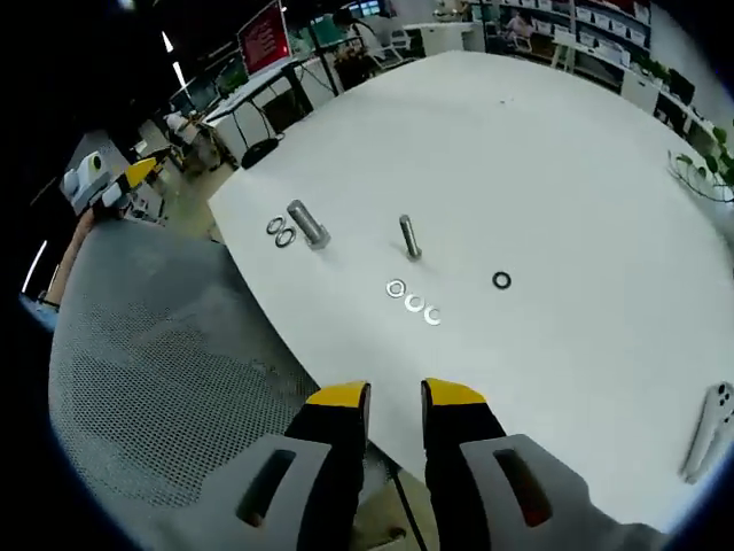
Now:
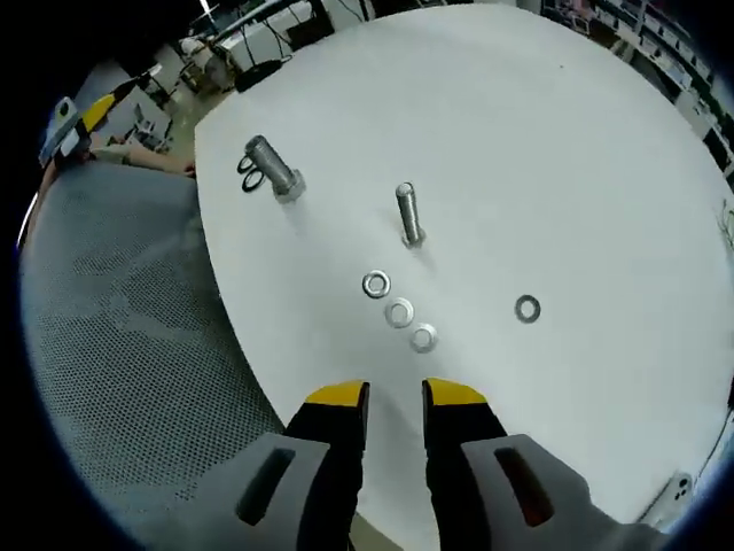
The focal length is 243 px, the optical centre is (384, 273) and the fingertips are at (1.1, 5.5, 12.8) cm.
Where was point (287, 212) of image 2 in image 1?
[320, 256]
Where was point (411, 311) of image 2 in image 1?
[422, 303]
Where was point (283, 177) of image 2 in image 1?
[315, 231]
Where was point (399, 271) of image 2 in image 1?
[409, 278]
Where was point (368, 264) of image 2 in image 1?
[387, 278]
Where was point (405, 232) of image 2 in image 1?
[408, 249]
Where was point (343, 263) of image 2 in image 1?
[367, 282]
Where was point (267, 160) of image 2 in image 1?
[305, 218]
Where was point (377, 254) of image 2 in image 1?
[392, 270]
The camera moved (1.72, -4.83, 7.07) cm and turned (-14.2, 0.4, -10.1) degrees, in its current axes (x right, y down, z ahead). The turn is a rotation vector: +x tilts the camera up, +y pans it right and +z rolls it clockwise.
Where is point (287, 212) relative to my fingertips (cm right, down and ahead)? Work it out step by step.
Same point in image 1: (320, 256)
Lens distortion: too large to triangulate
Estimated depth ≈ 19.5 cm
Right of the camera ≈ -8.5 cm
Down from the camera ≈ -5.3 cm
Offset = (right, down, depth) − fingertips = (-8.5, -5.3, 19.5) − (1.1, 5.5, 12.8) = (-9.6, -10.8, 6.7) cm
Would closing now pinch that exact spot? no
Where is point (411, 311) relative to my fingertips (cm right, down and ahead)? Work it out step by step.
Same point in image 1: (422, 303)
Lens distortion: small
Corrected for the turn = (422, 303) rotated by (14.2, -0.4, 10.1) degrees = (420, 249)
Disparity in y = 249 − 311 = -62 px
Pixels from centre = 249 − 273 = -24 px
Depth = (focal length × move down − pixels from centre × move ahead) ÷ disparity = (243 × (-4.83) − (-24) × 7.07) ÷ (-62) = (-1173.69 − (-169.68)) ÷ (-62) = -1004.01 ÷ (-62) = 16.2 cm
Right of the camera = (x − centre x) × depth ÷ focal length = (411 − 384) × 16.2 ÷ 243 = 1.8 cm
Down from the camera = (y − centre y) × depth ÷ focal length = (311 − 273) × 16.2 ÷ 243 = 2.5 cm
Offset = (right, down, depth) − fingertips = (1.8, 2.5, 16.2) − (1.1, 5.5, 12.8) = (0.7, -3.0, 3.4) cm
Would closing now pinch that exact spot? no
